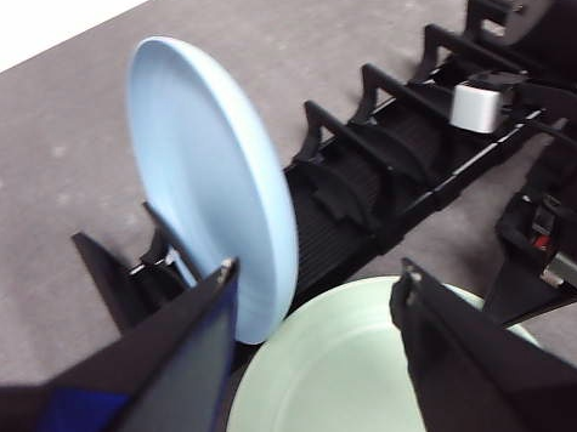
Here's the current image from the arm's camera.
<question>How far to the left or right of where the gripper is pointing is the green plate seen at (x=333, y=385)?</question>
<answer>0.9 cm to the right</answer>
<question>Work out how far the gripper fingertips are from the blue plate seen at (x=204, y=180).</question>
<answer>28.7 cm</answer>
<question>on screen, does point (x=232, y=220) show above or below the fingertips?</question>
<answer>above</answer>
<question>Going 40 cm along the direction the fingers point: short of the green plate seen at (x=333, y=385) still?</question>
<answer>no</answer>
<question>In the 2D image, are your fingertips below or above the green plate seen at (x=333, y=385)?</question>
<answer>above</answer>
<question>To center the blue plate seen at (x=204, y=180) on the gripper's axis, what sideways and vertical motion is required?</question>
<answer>8.3 cm to the left, 7.7 cm down</answer>
